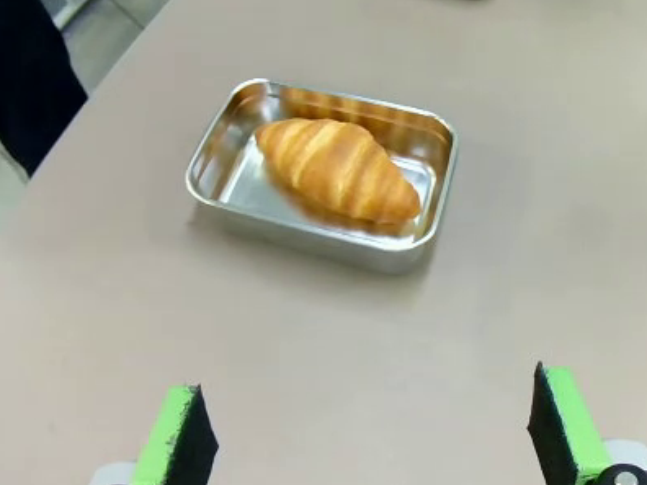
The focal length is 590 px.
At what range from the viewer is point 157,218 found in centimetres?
46.9

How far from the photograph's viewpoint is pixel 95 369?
0.405m

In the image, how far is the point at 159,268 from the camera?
44.6cm

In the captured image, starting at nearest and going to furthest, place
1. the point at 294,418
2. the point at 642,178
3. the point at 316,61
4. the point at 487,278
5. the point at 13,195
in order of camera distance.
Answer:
the point at 294,418 < the point at 487,278 < the point at 642,178 < the point at 316,61 < the point at 13,195

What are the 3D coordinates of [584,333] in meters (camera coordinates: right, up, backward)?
(0.191, -0.069, -0.405)

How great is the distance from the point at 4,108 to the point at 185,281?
0.583 m

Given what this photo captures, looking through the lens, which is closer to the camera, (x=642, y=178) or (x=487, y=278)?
(x=487, y=278)

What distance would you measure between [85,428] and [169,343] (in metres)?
0.087

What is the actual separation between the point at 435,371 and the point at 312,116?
9.00 inches

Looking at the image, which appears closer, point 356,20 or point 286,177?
point 286,177

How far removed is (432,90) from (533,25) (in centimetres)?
16.2

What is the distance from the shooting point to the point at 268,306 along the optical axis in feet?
1.400

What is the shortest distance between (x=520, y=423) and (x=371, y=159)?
219 millimetres

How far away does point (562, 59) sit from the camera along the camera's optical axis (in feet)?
1.813

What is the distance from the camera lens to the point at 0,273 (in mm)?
447

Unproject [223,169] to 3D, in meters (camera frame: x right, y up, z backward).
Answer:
(-0.081, 0.058, -0.468)

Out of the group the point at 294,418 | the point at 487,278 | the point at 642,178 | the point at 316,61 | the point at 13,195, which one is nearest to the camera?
the point at 294,418

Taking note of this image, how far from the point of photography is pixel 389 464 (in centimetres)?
36.6

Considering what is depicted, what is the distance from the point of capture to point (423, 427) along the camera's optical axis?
0.378m

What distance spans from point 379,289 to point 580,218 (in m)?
0.180

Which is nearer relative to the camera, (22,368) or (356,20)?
(22,368)

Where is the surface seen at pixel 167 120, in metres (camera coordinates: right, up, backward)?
(-0.144, 0.111, -0.523)

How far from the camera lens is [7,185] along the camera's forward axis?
5.360 feet
